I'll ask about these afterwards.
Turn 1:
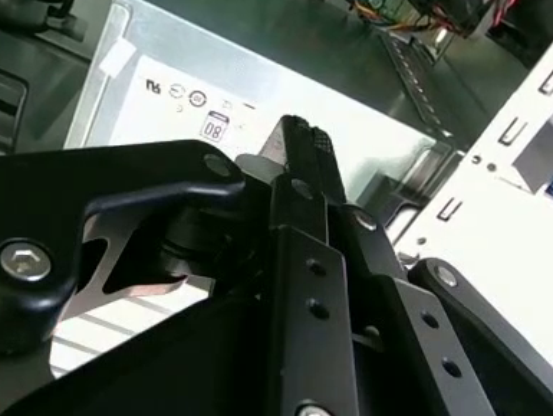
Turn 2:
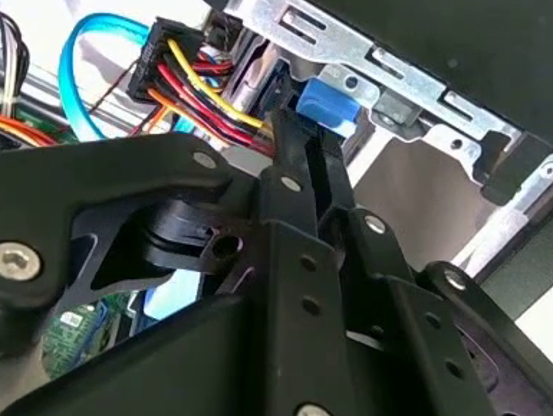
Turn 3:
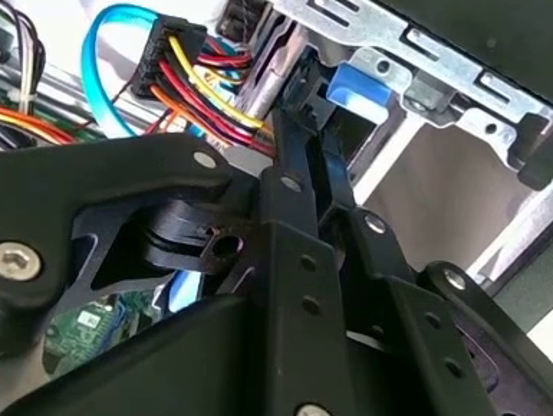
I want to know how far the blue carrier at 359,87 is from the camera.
The depth is 0.148 m.
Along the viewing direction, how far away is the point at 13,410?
Roughly 0.060 m.
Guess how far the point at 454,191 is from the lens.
Around 0.231 m.
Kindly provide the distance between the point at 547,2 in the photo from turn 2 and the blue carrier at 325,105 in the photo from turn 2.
The distance is about 0.057 m.
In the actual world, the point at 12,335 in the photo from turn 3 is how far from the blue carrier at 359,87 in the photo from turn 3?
Roughly 0.107 m in a straight line.
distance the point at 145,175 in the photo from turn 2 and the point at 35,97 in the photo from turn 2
0.250 m
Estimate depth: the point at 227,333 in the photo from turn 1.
The camera is 0.083 m from the point at 227,333 in the photo from turn 1.
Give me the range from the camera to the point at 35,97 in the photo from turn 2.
The camera is 0.315 m from the point at 35,97 in the photo from turn 2.
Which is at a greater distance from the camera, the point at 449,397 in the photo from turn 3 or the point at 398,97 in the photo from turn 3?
The point at 398,97 in the photo from turn 3 is further away.
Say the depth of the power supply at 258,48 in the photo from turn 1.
0.211 m or so.
